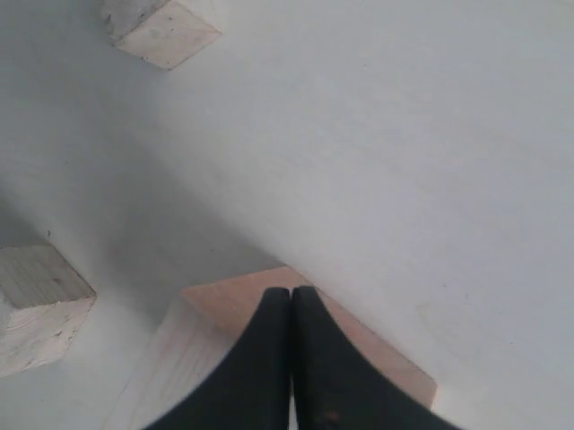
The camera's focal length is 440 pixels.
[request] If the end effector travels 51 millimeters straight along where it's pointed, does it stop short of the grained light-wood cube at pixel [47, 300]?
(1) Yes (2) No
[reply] 1
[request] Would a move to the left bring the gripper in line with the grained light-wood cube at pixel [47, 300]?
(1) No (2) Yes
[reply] 2
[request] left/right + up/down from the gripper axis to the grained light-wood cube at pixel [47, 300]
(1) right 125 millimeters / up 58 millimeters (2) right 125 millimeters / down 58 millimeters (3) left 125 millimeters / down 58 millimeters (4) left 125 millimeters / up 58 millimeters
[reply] 3
